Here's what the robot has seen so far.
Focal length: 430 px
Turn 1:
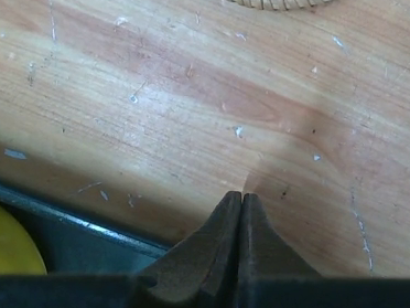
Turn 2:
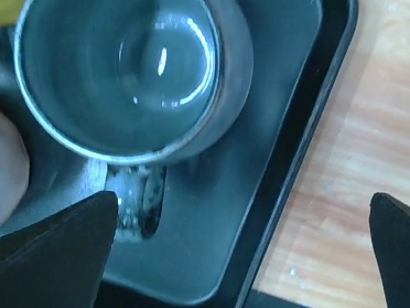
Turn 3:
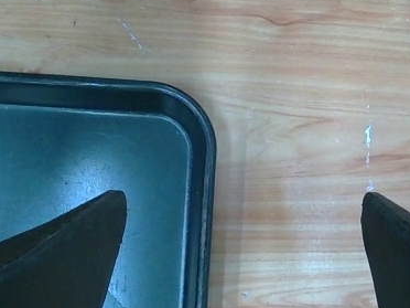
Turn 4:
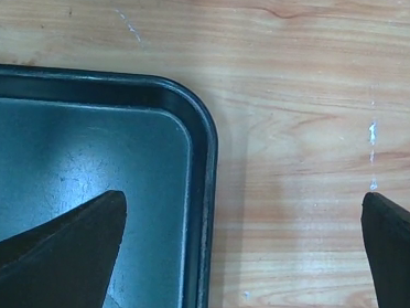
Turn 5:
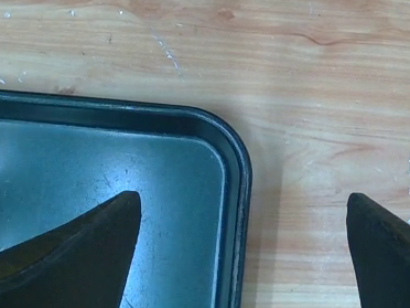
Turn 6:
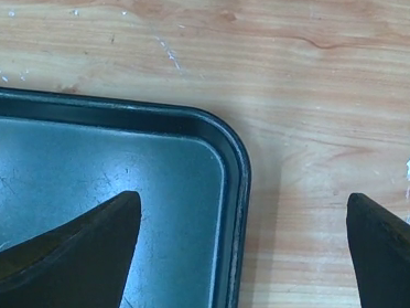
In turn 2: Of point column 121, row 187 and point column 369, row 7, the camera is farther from point column 369, row 7.
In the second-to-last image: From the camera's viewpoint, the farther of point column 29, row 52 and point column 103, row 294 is point column 29, row 52.
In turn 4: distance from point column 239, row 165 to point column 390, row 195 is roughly 9.5 centimeters
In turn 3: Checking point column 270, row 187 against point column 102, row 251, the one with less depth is point column 102, row 251.
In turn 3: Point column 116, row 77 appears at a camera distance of 27.2 centimeters.
